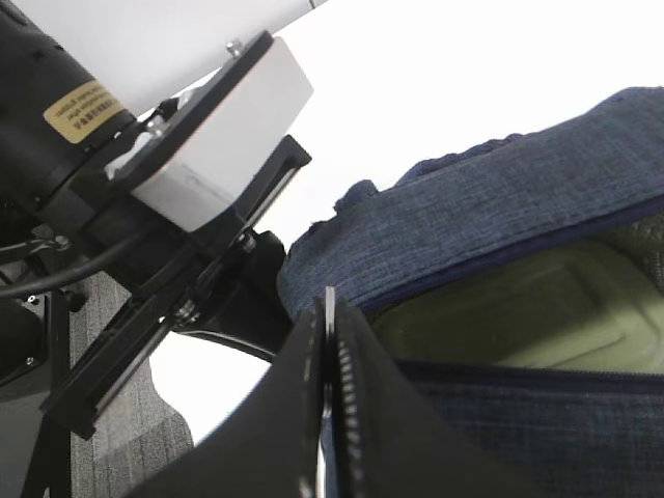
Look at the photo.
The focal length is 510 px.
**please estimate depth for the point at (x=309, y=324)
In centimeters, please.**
10.5 centimeters

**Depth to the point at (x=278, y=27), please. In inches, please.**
27.5 inches

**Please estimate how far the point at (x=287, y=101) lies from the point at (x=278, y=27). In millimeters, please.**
571 millimeters

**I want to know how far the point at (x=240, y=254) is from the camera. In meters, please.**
0.224 meters

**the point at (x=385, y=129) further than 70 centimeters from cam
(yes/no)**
No

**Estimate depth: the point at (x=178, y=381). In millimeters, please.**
420 millimeters

